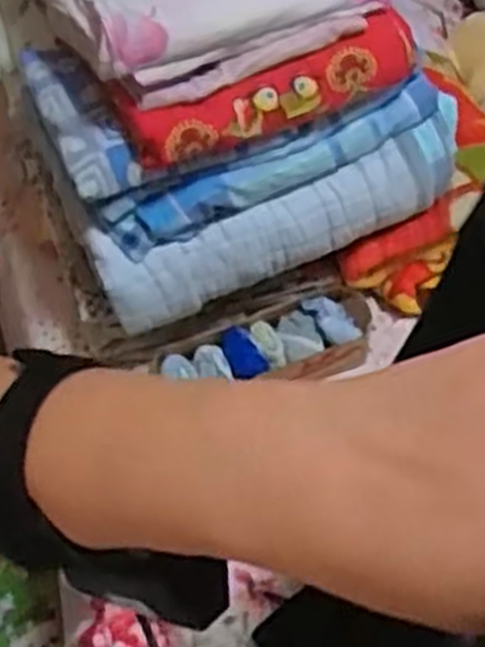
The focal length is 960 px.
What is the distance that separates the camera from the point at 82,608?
1109 mm

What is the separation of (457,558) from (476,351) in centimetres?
6.1

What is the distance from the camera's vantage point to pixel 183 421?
309 mm

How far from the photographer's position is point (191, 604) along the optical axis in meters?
0.379

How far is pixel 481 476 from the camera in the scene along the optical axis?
26.5 cm

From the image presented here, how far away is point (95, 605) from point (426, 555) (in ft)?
2.889

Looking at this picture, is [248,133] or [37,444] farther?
[248,133]

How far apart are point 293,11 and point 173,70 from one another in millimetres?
154

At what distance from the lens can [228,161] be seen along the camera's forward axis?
42.71 inches

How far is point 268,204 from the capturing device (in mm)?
1146

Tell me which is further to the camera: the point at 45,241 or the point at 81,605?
the point at 45,241

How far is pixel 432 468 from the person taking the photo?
271mm

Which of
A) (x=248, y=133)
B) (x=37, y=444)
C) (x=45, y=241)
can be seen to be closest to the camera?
(x=37, y=444)

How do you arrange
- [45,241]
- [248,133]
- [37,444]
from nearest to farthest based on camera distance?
[37,444]
[248,133]
[45,241]

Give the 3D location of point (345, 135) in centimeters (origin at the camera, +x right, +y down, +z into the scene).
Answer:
(12.3, -22.4, 112.6)

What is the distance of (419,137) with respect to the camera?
1.165 metres

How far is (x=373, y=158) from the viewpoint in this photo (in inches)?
45.41

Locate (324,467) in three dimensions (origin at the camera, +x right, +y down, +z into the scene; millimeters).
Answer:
(24, 41, 285)

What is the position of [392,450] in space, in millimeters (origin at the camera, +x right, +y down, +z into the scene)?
(43, 35, 277)

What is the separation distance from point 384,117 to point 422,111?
0.060 meters

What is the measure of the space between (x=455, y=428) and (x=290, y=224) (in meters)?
0.894

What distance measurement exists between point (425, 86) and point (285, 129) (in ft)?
0.670
